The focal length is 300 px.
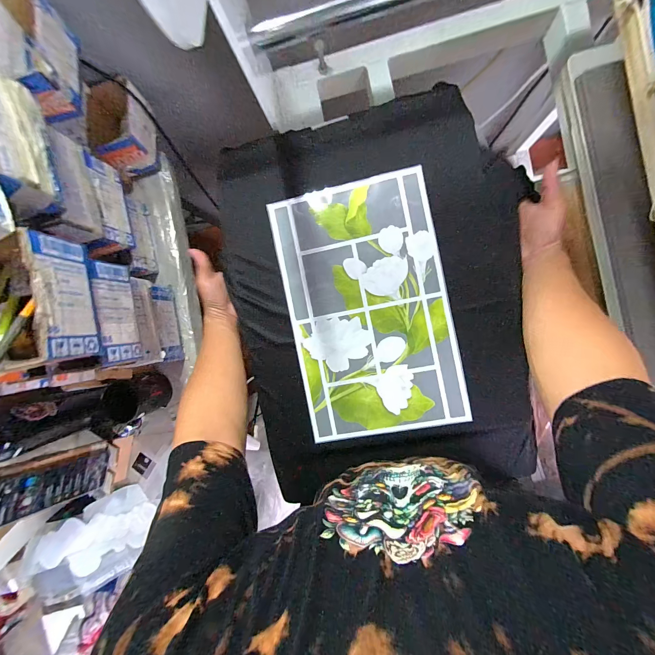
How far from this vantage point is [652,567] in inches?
6.52

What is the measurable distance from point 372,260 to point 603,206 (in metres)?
0.338

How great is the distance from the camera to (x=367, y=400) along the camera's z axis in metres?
0.460

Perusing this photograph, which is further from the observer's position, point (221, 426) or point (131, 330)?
point (131, 330)

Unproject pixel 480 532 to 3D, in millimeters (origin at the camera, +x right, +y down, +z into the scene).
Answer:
(115, 154, 223)

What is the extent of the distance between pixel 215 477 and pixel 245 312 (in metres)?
0.252

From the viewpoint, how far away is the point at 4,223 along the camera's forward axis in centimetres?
31.6

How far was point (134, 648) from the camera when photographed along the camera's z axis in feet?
0.592

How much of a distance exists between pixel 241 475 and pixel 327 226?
0.362m

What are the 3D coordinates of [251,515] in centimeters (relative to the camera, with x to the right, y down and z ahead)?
(-8.2, 20.3, 32.1)

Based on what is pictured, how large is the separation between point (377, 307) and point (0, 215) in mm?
454

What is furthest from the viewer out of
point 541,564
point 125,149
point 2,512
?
point 125,149

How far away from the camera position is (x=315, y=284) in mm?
468

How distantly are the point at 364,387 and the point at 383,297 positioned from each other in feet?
0.463

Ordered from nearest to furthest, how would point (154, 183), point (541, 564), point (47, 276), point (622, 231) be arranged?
1. point (541, 564)
2. point (47, 276)
3. point (622, 231)
4. point (154, 183)

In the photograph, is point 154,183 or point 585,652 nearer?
point 585,652

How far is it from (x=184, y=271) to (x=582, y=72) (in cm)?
75.0

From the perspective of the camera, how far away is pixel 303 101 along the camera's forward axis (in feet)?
1.925

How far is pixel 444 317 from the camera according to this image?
17.35 inches

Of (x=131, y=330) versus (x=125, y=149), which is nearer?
(x=131, y=330)

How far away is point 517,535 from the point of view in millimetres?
214

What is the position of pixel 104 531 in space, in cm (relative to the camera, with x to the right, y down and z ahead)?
(-50.9, 46.7, 68.0)

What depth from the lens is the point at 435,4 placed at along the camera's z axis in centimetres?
60.4
